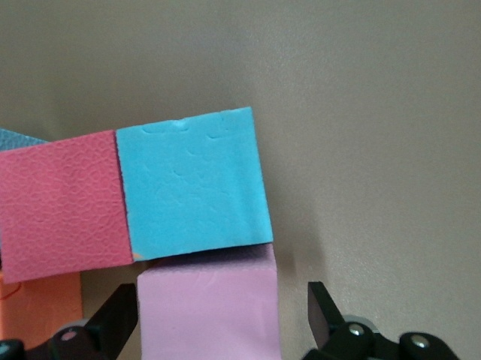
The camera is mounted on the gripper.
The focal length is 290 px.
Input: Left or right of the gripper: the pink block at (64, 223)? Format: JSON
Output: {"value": "left"}
